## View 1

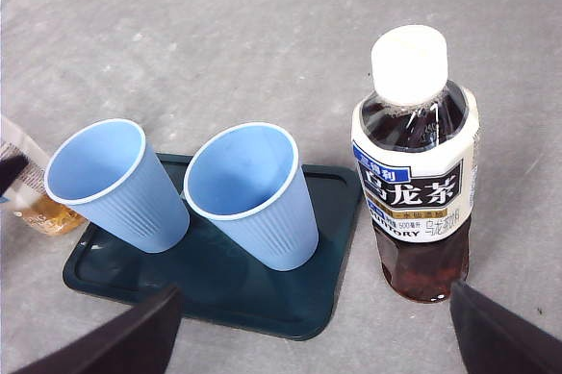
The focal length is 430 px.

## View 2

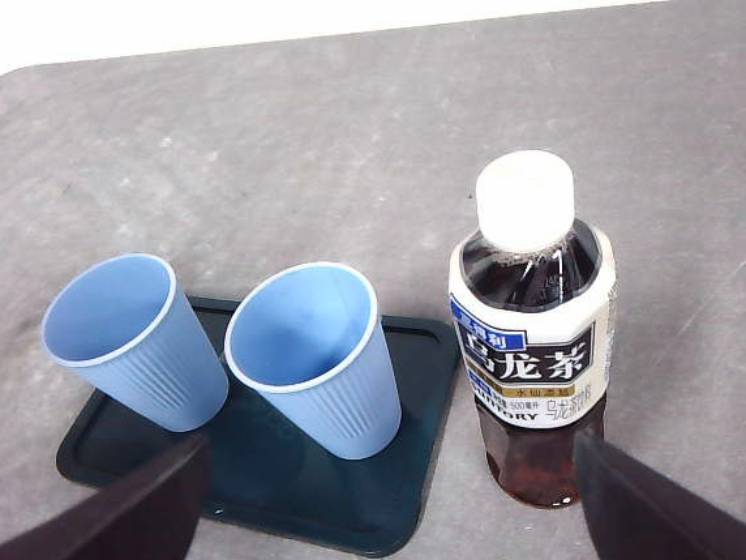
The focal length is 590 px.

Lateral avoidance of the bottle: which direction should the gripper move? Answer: left
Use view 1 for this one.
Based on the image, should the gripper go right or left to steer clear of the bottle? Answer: left
